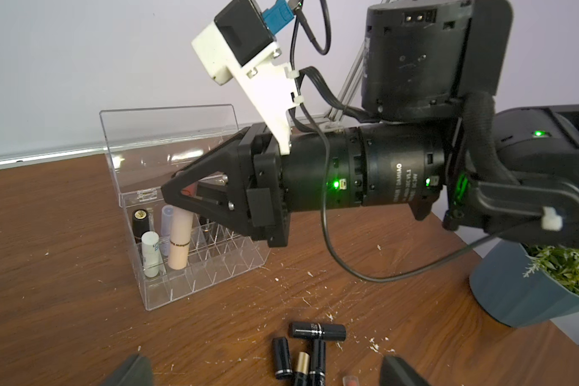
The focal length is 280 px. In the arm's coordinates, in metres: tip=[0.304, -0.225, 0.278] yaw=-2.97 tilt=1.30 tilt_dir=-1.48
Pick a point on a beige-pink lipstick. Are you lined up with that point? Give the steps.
Beige-pink lipstick: pixel (179, 239)
Where the gripper would land, going straight down: below the image
Gap right in the image ≈ -0.046 m
Gap up in the image ≈ 0.134 m
Image right, in the arm's axes = (cos(yaw), sin(yaw)) = (cos(-2.97), sin(-2.97)) = (-0.985, -0.171)
Image up, in the arm's axes = (-sin(yaw), cos(yaw)) = (0.171, -0.985)
Move = gap right × image right + gap up × image up = -0.046 × (-0.985, -0.171) + 0.134 × (0.171, -0.985) = (0.068, -0.124) m
Target = tip + move = (0.304, -0.225) + (0.068, -0.124) = (0.372, -0.349) m
Length of the move = √(0.068² + (-0.124)²) = 0.141 m
Lined up (within 0.02 m)? 0.141 ≥ 0.02, so no
